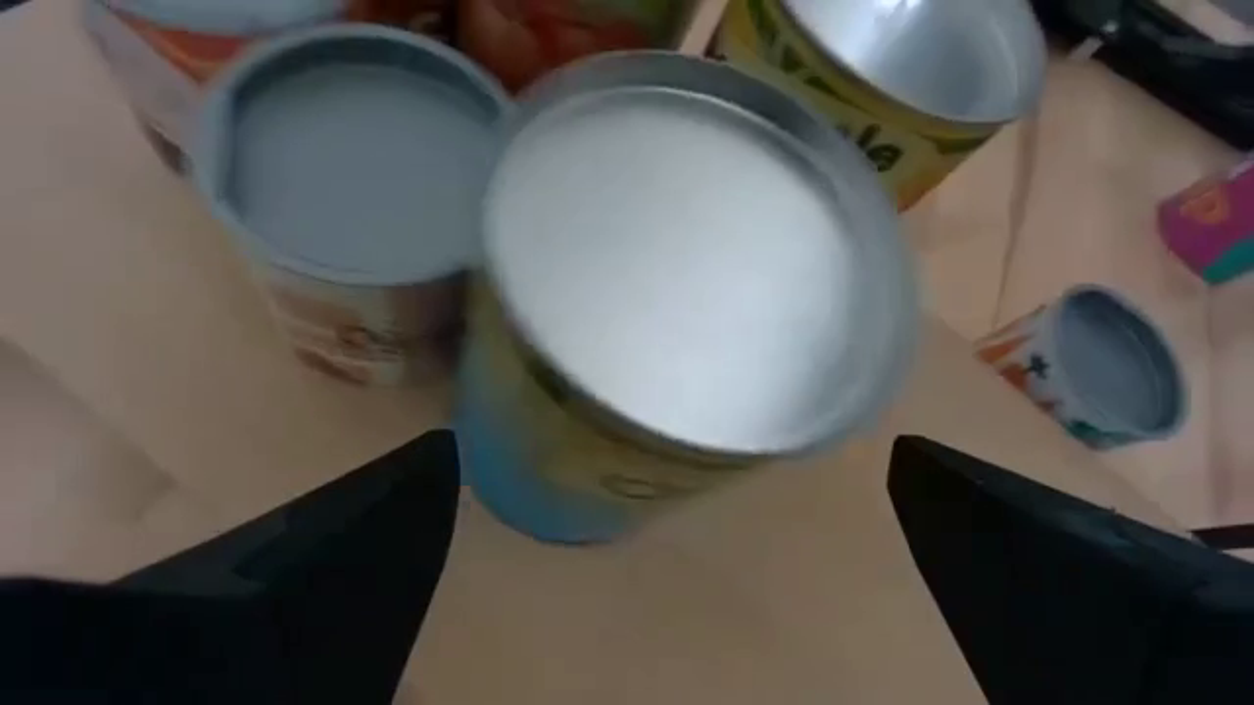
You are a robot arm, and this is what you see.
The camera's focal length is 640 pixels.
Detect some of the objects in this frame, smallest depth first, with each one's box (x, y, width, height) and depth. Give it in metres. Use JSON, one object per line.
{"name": "small tin can", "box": [457, 51, 460, 491], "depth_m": 0.084}
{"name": "small tin can", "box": [715, 0, 331, 210], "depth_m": 0.117}
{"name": "small tin can", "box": [194, 25, 315, 359], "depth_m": 0.124}
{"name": "large tin can", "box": [82, 0, 371, 170], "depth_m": 0.125}
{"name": "small tin can", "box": [978, 286, 209, 164], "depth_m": 0.243}

